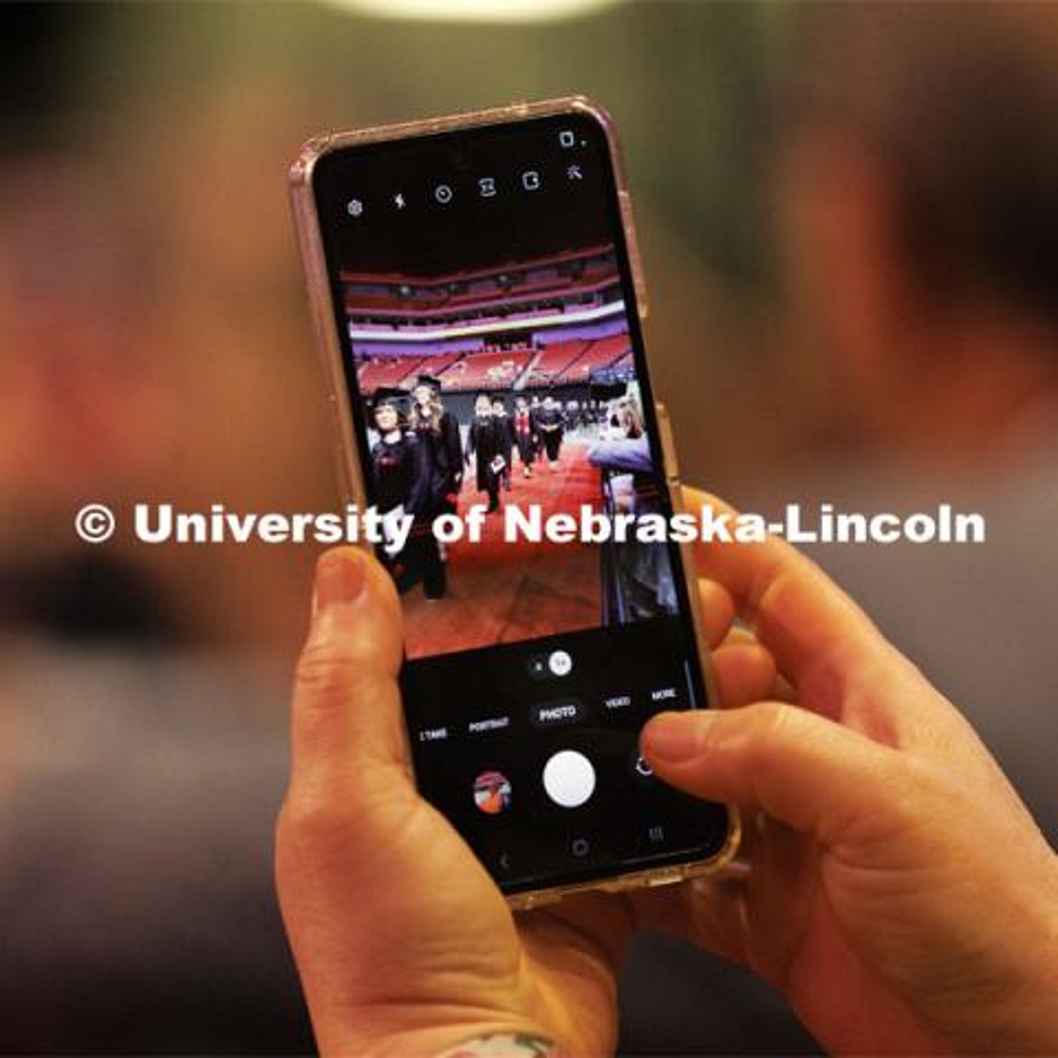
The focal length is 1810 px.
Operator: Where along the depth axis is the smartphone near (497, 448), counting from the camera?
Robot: 37.9 cm
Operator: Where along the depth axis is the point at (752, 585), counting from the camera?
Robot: 41.8 cm
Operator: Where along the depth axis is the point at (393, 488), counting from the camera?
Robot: 37.2 cm
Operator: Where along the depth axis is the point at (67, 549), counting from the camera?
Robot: 49.9 cm
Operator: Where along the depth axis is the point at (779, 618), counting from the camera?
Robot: 40.7 cm
